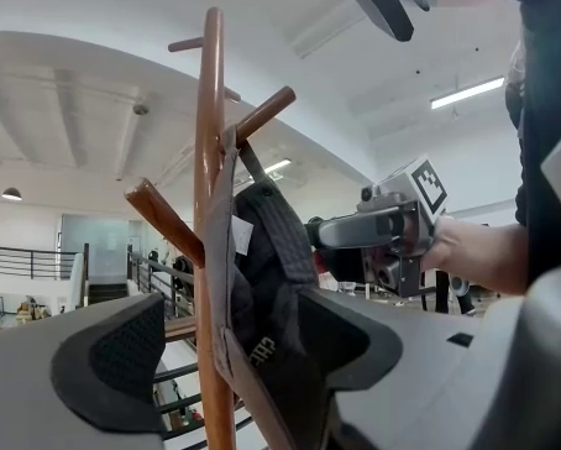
Query: I want to know how far the point at x=242, y=90 is from the camera.
[A] 210 cm [B] 100 cm
Result: B
Query: What distance separates the point at x=256, y=261 from the camera?
[A] 73 cm [B] 17 cm [C] 8 cm [D] 35 cm
Result: B
Query: Determine whether the point at x=295, y=204 is located at a distance greater than 1000 cm from the camera.
[A] No [B] Yes
Result: A
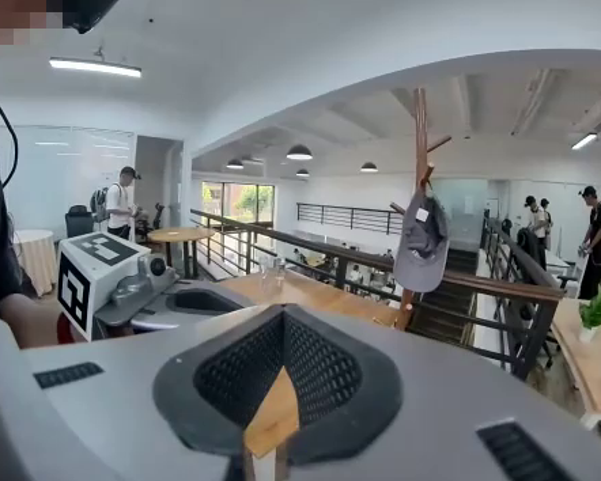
Query: I want to know how far the grey cap at x=422, y=250 is from the camera.
[A] 32 cm [B] 57 cm
Result: B
Query: What distance separates the wooden coat stand at x=422, y=147 from the camera?
[A] 52 cm [B] 101 cm [C] 27 cm [D] 14 cm
Result: A
Query: Determine whether the point at x=196, y=136 is located at a distance greater than 230 cm from the camera.
[A] Yes [B] No
Result: A
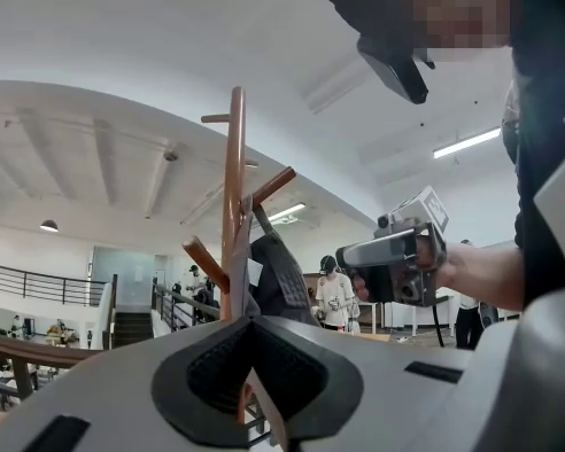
Query: I want to know how far the point at x=396, y=126 is from the camera.
[A] 697 cm [B] 247 cm [C] 415 cm
Result: B
Query: What distance separates the point at x=124, y=302 from the camera?
[A] 186 cm [B] 391 cm
Result: B
Query: Determine whether the point at x=210, y=141 is located at a distance greater than 79 cm from the camera.
[A] Yes [B] No
Result: A
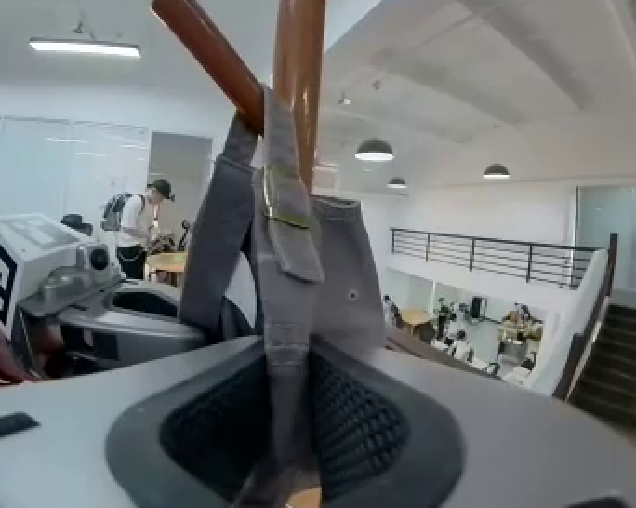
Query: I want to know how far the point at x=478, y=142 is from the camera.
[A] 532 cm [B] 969 cm [C] 292 cm [D] 1765 cm
Result: A
Query: What distance separates the point at x=352, y=168 from the camera?
[A] 633 cm [B] 1233 cm [C] 2400 cm
Result: A
Query: Determine whether the point at x=469, y=99 is located at a distance greater than 170 cm from the camera.
[A] Yes [B] No
Result: A
